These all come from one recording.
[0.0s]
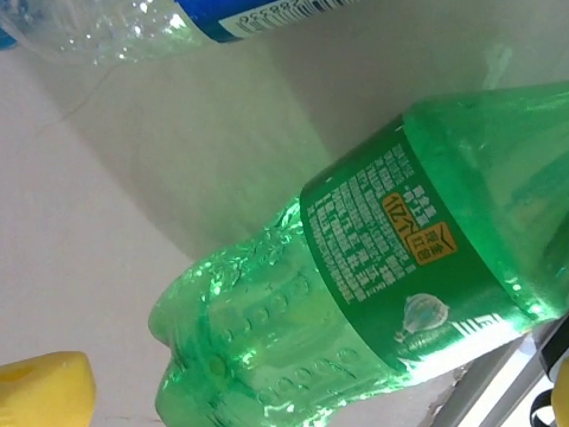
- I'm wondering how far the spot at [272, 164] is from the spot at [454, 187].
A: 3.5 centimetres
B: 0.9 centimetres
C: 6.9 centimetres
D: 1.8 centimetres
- C: 6.9 centimetres
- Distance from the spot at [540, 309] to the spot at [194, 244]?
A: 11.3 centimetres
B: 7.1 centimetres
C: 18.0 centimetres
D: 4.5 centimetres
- A: 11.3 centimetres
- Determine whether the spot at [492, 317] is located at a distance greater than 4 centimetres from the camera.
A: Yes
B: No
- A: Yes
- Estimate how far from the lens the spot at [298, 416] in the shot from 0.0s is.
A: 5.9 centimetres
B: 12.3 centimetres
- B: 12.3 centimetres
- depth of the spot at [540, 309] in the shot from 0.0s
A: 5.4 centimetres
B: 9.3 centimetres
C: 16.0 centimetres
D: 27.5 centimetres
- B: 9.3 centimetres
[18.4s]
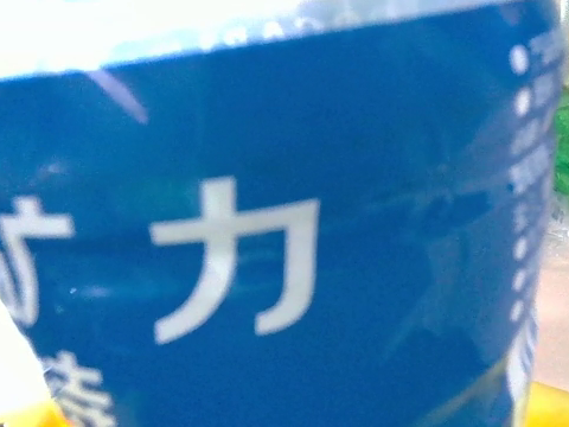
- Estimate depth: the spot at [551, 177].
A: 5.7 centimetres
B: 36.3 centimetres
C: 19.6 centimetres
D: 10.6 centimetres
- B: 36.3 centimetres
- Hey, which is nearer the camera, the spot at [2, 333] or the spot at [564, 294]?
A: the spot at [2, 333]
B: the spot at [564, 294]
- B: the spot at [564, 294]
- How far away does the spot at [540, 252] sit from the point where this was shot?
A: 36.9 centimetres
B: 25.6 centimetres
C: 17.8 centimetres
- A: 36.9 centimetres
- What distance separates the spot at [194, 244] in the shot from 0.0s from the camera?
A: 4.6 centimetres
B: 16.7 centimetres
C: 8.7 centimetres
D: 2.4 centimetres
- B: 16.7 centimetres
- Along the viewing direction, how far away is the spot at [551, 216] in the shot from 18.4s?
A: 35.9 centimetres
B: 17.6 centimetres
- A: 35.9 centimetres
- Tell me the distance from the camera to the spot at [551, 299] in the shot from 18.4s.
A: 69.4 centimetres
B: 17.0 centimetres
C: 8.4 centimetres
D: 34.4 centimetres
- D: 34.4 centimetres
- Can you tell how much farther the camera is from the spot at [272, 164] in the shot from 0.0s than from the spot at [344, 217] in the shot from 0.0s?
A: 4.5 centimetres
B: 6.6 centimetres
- A: 4.5 centimetres
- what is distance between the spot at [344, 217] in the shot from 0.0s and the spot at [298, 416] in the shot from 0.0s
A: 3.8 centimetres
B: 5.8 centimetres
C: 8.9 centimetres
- B: 5.8 centimetres
